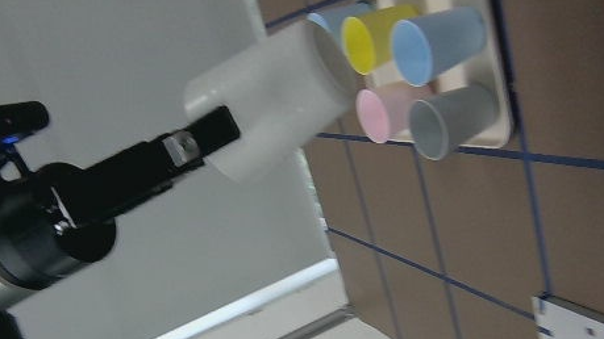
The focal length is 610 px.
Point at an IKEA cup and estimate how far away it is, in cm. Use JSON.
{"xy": [432, 42], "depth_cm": 60.3}
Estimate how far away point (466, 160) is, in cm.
72.3
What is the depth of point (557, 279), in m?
0.669
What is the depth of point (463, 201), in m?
0.760
